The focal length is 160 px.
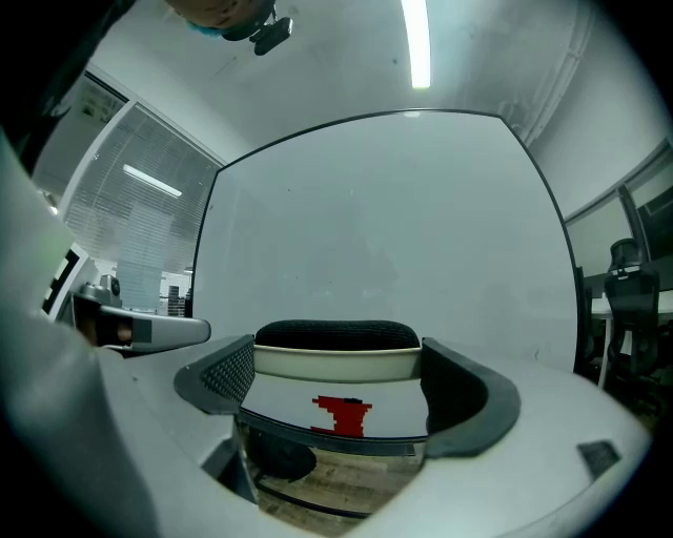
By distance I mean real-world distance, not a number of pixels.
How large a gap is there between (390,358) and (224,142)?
196.6 centimetres

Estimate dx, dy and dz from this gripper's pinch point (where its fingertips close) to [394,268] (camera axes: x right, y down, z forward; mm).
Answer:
(112, -49, 173)

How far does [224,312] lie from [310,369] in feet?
1.374

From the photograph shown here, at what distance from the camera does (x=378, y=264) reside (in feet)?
0.946

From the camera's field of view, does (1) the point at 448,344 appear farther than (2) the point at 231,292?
No

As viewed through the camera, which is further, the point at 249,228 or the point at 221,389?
the point at 249,228

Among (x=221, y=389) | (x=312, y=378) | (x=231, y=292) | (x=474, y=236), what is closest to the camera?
(x=221, y=389)

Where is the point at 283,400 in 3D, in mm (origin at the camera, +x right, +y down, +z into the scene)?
(-120, 299, 280)

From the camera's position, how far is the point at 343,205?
1.082ft

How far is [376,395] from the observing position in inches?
9.48

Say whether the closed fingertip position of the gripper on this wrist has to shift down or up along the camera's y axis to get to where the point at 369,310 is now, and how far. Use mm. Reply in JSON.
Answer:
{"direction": "down", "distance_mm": 27}

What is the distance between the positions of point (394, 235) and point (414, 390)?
0.953 ft

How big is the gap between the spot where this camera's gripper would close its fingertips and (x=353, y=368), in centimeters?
3.8

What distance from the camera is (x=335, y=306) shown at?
294 millimetres

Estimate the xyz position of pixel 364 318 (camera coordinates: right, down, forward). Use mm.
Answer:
(49, 96, 277)

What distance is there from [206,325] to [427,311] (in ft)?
1.031

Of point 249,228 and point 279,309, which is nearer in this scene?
point 279,309

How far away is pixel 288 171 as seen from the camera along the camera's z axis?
39.3 cm

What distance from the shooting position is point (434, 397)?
59mm

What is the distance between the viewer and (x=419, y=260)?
27.0cm

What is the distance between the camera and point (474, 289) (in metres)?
0.233

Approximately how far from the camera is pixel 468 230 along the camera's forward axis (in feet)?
0.829

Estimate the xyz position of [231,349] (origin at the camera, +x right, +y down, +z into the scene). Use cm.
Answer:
(-4.9, 3.8, 6.0)

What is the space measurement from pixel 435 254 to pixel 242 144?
6.669ft

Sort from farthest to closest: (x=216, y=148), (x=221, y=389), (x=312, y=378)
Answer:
1. (x=216, y=148)
2. (x=312, y=378)
3. (x=221, y=389)

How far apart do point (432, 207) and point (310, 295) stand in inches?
11.89

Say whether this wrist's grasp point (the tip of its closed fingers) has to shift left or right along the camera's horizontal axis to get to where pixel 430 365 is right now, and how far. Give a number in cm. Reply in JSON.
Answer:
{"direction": "right", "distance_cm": 5.3}
